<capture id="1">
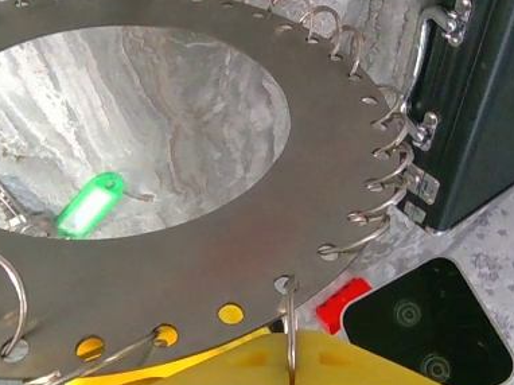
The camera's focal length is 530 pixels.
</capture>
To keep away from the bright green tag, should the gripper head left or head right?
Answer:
right
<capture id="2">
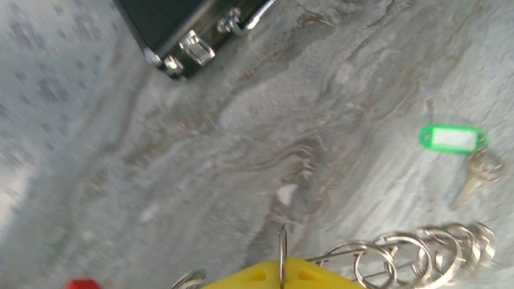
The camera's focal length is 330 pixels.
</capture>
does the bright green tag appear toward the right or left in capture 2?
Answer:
right
